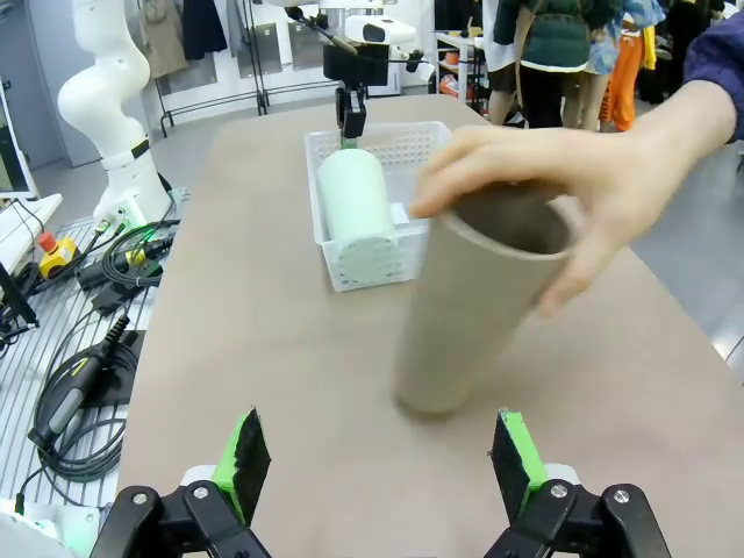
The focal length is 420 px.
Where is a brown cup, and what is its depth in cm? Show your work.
Pixel: (483, 307)
Endpoints: (422, 260), (515, 327)
Apparent size = sqrt((515 - 422)**2 + (327 - 260)**2) = 115 px
True size ~ 6.6 cm
Distance = focal length * true size / apparent size = 420 * 6.6 / 115 = 24.1 cm
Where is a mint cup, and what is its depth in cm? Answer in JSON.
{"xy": [355, 204], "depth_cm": 43.2}
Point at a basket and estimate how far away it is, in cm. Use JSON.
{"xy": [401, 144], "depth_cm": 61.0}
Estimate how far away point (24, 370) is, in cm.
56.0
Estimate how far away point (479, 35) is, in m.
2.574
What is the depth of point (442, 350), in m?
0.256
